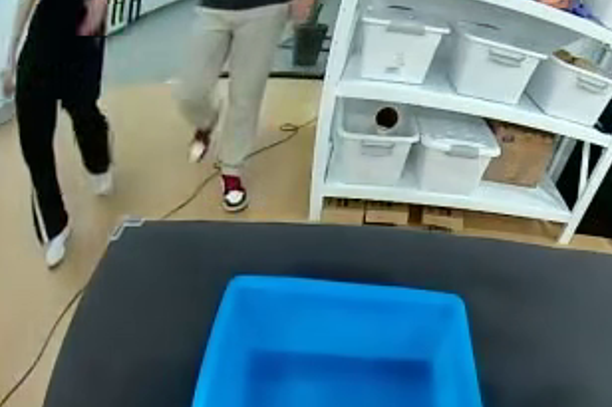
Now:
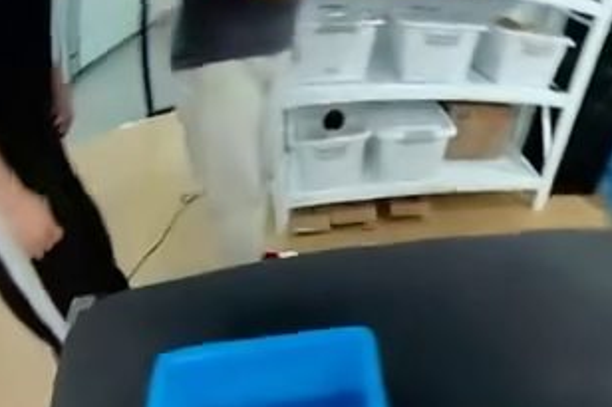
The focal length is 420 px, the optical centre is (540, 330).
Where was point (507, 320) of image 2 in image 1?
[565, 325]
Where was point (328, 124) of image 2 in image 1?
[380, 121]
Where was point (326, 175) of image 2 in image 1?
[368, 171]
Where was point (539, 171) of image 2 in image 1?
[570, 207]
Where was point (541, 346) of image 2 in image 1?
[594, 353]
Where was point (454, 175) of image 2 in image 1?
[489, 195]
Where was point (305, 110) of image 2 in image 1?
[359, 102]
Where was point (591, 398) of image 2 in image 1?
out of view
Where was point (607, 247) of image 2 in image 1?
out of view
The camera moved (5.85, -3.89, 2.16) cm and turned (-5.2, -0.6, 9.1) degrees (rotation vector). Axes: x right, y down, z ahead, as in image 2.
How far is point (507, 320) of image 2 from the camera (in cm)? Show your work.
In image 1: (565, 325)
Lens distortion: small
With the camera's turn undone = (565, 325) rotated by (5.2, 0.6, -9.1) degrees = (565, 283)
Parallax in x = 565 - 507 = 58 px
Pixels from centre = 565 - 540 = 25 px
Depth = (focal length * move right - pixels from centre * move ahead) / parallax = (420 * 5.85 - 25 * 2.16) / 58 = (2457 - 54) / 58 = 2403 / 58 = 41.4 cm
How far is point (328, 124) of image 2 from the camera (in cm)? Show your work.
In image 1: (380, 121)
Lens distortion: too large to triangulate
Depth ≈ 110.3 cm
